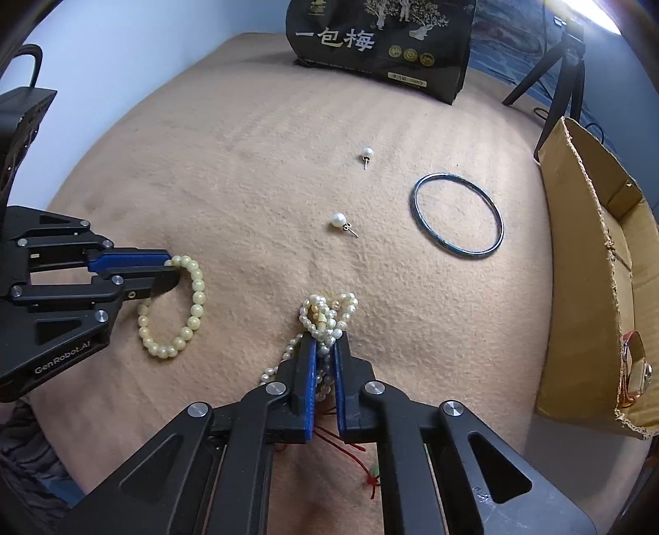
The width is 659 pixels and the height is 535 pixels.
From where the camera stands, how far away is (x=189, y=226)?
0.156 metres

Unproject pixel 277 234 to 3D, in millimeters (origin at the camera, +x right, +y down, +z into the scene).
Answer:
(-28, -23, 148)

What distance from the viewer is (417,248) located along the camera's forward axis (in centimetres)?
13.9

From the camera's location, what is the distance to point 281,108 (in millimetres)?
210

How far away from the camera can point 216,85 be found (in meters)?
0.257

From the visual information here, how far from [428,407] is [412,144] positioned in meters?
0.188

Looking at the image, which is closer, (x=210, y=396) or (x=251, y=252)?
(x=210, y=396)

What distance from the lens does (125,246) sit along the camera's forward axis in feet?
0.509

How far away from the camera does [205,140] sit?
0.197m

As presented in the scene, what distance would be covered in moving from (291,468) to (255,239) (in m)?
0.129

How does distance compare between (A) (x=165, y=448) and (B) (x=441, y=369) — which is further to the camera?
(B) (x=441, y=369)

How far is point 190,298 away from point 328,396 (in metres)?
0.096

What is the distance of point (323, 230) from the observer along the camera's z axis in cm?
14.7

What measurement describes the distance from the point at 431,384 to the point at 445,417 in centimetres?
5.2

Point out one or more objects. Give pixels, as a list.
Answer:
- red cord [370, 480]
- black snack bag [382, 45]
- torn cardboard box [593, 255]
- pale green bead bracelet [197, 307]
- thin dark bangle [457, 216]
- bunched pearl strand [329, 310]

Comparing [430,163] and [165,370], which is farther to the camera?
[430,163]

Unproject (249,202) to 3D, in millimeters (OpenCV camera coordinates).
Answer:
(-50, -48, 160)

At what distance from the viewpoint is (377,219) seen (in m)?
0.148
